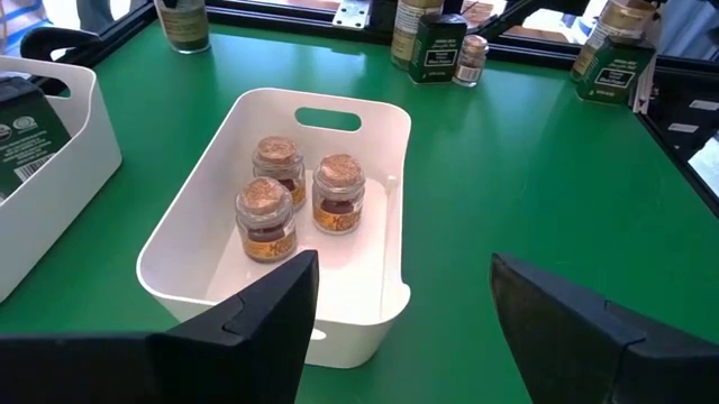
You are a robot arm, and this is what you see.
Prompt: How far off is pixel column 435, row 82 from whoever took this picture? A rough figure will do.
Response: Estimated at 51 cm.

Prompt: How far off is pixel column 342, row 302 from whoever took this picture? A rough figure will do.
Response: Estimated at 26 cm.

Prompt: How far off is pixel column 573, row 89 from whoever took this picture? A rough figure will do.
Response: Estimated at 54 cm.

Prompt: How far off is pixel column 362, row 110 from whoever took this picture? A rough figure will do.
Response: Estimated at 30 cm.

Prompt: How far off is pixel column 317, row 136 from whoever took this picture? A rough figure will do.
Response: Estimated at 32 cm.

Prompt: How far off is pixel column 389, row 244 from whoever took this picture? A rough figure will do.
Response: Estimated at 27 cm.

